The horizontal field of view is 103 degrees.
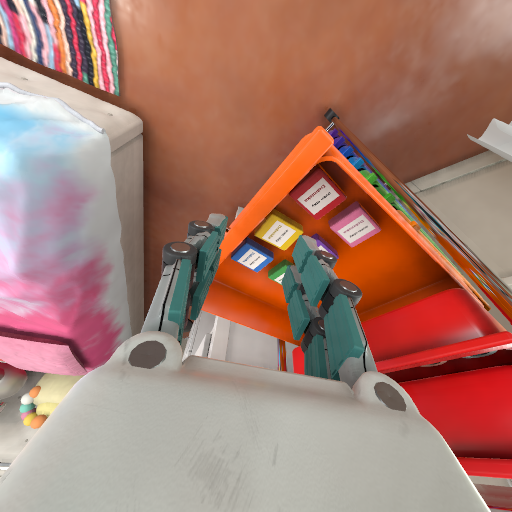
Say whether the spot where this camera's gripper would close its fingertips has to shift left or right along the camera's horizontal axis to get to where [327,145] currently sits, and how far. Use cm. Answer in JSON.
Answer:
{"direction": "right", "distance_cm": 4.9}

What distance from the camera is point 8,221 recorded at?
464mm

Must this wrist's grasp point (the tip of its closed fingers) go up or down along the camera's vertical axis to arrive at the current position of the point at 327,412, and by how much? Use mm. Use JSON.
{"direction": "down", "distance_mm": 28}

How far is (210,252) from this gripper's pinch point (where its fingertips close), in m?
0.051

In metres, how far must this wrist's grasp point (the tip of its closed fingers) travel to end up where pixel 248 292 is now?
0.250

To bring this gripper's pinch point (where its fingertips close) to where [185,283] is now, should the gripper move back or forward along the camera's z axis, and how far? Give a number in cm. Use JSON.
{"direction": "back", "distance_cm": 7.5}

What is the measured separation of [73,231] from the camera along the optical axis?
0.599m

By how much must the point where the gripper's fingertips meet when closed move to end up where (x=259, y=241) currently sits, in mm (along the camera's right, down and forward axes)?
(5, -27, 147)

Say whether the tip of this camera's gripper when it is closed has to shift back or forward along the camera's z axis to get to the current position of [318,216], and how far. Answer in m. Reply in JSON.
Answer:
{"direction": "forward", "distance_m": 0.092}

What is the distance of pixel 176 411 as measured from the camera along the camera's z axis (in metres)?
0.037

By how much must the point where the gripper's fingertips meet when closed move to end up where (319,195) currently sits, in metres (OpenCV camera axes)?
(0.069, -0.072, 0.072)

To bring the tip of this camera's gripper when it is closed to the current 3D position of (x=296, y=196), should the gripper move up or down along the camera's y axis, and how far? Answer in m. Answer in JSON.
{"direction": "up", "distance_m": 0.072}

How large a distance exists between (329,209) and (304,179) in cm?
4.8

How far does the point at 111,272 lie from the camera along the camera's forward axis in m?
0.872

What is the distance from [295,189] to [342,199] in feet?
0.178

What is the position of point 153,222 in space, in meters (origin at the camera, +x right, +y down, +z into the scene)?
(-0.564, -0.184, 1.112)

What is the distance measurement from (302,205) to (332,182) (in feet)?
0.126

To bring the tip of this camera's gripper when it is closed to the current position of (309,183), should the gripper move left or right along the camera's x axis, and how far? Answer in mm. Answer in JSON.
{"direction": "right", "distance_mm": 56}

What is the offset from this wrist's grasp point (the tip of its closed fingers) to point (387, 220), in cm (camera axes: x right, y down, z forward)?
(16.9, -5.1, 11.2)

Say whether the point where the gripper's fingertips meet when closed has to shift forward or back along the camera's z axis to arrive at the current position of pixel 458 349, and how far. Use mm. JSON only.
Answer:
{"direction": "forward", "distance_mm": 42}
